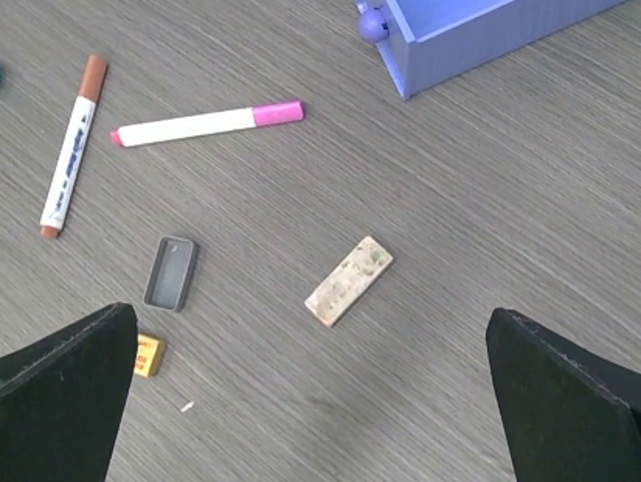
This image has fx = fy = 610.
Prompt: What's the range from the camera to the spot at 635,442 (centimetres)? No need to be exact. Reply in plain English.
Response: Maybe 8 cm.

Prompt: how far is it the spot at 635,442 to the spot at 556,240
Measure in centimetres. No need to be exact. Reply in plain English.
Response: My estimate is 28 cm.

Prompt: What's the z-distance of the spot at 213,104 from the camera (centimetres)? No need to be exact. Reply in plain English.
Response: Roughly 39 cm.

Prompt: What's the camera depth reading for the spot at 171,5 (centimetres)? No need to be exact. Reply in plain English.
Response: Roughly 41 cm from the viewpoint.

